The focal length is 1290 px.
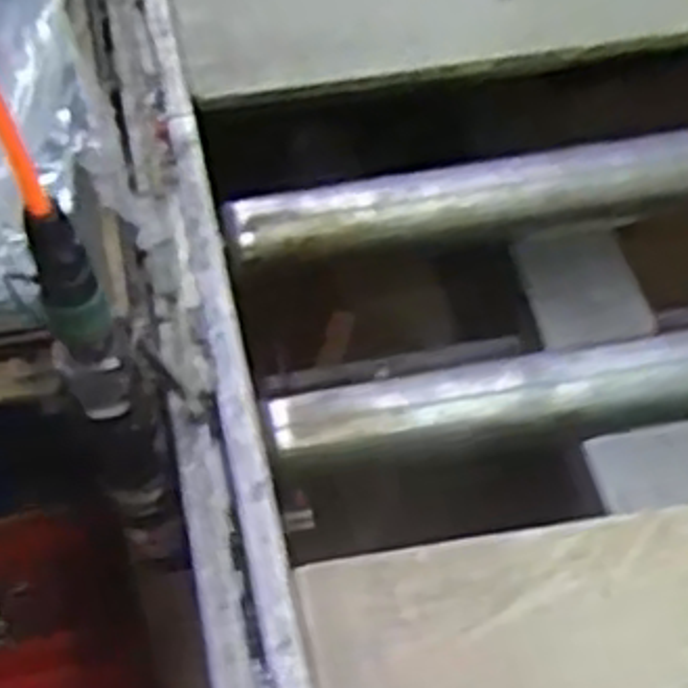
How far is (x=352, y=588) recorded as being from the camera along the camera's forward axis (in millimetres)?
570

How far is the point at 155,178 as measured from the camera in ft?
2.399

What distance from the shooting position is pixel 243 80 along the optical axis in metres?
0.788

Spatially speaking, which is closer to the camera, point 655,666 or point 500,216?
point 655,666

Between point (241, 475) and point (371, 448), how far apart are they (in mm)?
82

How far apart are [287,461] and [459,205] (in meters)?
0.197

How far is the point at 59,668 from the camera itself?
907 mm

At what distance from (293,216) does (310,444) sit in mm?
154

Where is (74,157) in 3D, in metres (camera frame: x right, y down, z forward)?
(-0.148, -0.102, 0.707)

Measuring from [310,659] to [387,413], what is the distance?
0.155 meters

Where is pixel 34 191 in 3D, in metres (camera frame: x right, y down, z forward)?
(-0.117, -0.058, 0.486)

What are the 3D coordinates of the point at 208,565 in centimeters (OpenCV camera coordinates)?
(-6.1, 10.0, 58.0)

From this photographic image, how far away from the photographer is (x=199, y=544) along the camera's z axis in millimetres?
585

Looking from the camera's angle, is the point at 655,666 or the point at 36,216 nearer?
the point at 36,216

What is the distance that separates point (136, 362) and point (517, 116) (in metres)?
0.438

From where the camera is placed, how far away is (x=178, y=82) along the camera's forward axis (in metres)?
0.784

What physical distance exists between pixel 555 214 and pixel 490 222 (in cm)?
3.8

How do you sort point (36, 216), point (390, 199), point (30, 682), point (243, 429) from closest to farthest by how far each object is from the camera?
point (36, 216)
point (243, 429)
point (390, 199)
point (30, 682)

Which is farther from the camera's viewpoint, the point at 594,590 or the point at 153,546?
the point at 153,546

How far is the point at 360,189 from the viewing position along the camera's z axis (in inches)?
29.73

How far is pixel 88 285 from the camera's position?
533 millimetres

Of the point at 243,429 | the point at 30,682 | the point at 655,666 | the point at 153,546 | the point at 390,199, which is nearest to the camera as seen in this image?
the point at 655,666

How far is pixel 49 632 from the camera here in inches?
36.09
